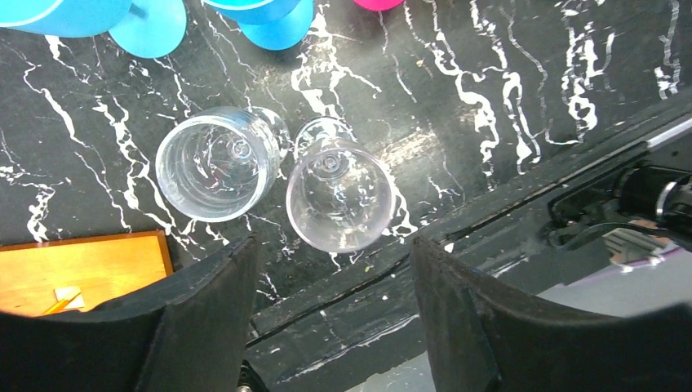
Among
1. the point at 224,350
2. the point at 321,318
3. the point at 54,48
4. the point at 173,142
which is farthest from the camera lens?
the point at 321,318

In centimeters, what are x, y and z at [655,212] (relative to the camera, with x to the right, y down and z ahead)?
(31.7, 1.3, 34.9)

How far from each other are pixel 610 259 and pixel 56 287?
64.2cm

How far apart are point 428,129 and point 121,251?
13.59 inches

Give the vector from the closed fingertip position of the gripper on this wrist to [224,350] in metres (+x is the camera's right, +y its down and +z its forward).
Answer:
(-0.031, 0.027, -0.047)

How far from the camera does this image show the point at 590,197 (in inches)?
15.94

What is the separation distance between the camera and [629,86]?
38.2cm

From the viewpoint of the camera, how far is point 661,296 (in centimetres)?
45.9

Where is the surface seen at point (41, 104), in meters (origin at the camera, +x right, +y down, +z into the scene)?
(-0.291, -0.092, 0.340)

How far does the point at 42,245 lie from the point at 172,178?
10.98 inches

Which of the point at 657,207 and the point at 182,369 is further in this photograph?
the point at 657,207

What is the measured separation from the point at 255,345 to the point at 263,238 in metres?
0.143

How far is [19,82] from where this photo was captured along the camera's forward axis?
334 millimetres

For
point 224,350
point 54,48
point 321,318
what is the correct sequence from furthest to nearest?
1. point 321,318
2. point 54,48
3. point 224,350

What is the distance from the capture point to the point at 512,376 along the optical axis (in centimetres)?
6.3

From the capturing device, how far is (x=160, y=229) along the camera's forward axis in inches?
15.01

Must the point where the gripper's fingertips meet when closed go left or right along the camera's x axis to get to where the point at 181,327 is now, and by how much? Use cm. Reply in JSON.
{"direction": "left", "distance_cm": 3.1}

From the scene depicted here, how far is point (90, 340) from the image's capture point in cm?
4.8

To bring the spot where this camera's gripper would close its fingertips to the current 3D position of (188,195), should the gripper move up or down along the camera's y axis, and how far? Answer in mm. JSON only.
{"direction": "up", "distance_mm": 20}

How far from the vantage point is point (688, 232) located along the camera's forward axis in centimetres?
31.7

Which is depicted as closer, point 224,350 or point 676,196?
point 224,350

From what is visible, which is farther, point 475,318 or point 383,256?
point 383,256

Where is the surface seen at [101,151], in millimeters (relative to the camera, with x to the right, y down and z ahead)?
(-242, -49, 355)

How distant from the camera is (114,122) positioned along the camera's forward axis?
350mm

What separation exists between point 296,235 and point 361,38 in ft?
0.712

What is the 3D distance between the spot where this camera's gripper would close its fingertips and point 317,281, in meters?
0.277

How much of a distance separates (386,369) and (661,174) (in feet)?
1.238
